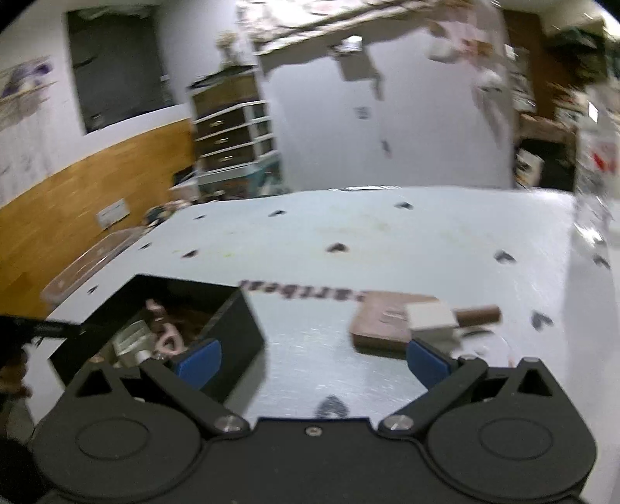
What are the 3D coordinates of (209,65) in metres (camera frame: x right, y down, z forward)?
(-0.572, -1.088, 1.182)

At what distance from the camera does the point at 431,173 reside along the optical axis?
1144mm

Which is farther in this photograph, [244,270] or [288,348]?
[244,270]

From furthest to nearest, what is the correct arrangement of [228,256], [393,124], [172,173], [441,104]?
[172,173], [393,124], [441,104], [228,256]

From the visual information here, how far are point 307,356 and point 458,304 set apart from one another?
0.158 m

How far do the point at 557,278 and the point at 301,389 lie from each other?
12.03 inches

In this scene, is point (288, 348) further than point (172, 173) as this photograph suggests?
No

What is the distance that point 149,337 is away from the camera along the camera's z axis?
0.281 metres

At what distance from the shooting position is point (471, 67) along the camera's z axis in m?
0.817

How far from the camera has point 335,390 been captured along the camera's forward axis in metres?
0.217

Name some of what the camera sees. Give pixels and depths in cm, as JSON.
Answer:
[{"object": "black box", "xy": [233, 322], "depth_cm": 23.2}]

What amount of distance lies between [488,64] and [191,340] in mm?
1297

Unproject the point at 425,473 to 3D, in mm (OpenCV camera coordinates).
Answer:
(20, 37, 40)

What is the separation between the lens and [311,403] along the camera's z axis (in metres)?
0.211

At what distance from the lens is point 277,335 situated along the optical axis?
28.5 cm

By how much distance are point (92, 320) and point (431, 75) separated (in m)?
1.298

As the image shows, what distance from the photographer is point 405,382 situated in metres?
0.207

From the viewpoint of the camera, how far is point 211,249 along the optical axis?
0.506 m
